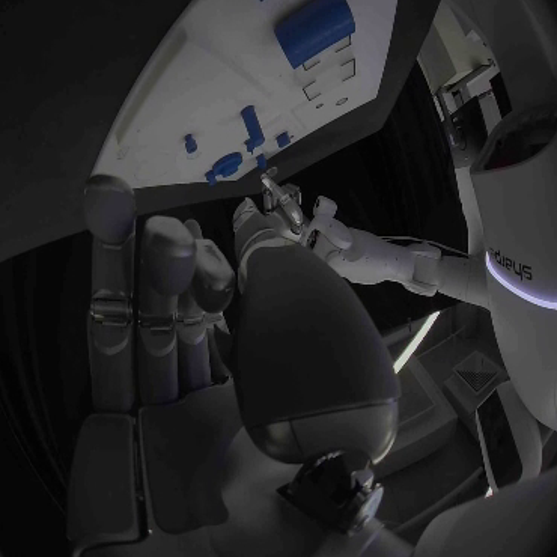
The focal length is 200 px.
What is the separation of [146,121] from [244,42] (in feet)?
0.325

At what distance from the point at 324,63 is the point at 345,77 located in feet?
0.152

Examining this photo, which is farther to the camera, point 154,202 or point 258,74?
point 154,202

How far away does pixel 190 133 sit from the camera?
0.598 ft

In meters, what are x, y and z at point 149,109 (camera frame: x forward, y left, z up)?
(0.116, 0.099, 0.110)

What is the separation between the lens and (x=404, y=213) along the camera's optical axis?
1.278 meters

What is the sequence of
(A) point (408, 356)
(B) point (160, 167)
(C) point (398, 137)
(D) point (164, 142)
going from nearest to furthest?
1. (D) point (164, 142)
2. (B) point (160, 167)
3. (C) point (398, 137)
4. (A) point (408, 356)

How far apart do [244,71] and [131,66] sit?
0.100 metres

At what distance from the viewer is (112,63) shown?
0.244ft

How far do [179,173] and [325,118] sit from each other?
0.291 meters

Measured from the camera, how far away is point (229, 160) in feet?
1.072

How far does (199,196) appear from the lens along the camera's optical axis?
486 millimetres

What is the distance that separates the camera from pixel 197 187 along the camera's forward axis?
1.374 ft

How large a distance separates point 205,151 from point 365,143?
1355 mm

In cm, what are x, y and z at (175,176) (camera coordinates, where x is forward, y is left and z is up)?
(29.3, 17.1, 13.9)

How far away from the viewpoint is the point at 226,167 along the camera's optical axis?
0.338 m

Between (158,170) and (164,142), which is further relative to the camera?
(158,170)

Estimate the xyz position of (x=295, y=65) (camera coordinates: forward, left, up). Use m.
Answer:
(0.129, -0.020, 0.137)

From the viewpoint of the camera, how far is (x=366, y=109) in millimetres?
390

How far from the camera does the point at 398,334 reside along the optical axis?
2.071 m

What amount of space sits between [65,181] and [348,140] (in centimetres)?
76.0

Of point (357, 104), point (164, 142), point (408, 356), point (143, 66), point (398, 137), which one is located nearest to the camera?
point (143, 66)

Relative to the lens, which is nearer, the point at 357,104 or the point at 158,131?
the point at 158,131
